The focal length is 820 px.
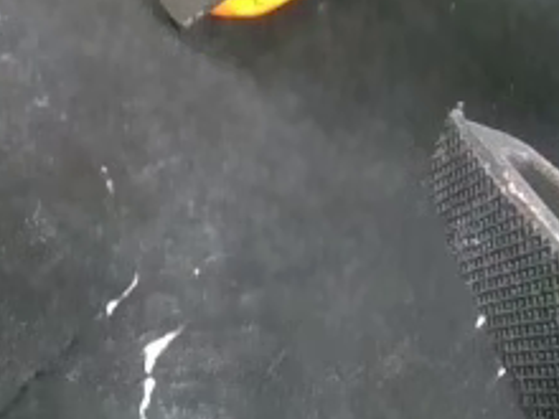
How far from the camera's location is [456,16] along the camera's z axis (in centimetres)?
38.5

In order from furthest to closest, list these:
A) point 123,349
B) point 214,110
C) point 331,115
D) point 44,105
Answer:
point 331,115
point 214,110
point 44,105
point 123,349

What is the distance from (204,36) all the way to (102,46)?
4.3cm

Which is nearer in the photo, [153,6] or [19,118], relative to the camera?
[19,118]

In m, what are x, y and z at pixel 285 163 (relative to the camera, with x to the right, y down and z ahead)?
(0.001, -0.017, 0.311)

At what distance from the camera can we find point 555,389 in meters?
0.105

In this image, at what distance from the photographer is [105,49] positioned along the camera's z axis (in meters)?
0.296

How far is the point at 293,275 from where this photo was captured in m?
0.293

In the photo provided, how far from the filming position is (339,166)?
32.1 centimetres

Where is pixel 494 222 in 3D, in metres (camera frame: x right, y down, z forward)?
(0.026, 0.001, 0.116)

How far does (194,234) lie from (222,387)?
0.052 meters

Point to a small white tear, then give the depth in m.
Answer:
(143, 405), 0.248 m

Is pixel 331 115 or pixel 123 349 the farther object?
pixel 331 115

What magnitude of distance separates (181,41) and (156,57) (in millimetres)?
14

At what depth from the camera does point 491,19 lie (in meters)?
0.394

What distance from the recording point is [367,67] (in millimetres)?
350

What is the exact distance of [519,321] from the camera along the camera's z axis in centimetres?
11.2

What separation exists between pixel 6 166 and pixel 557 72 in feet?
0.825
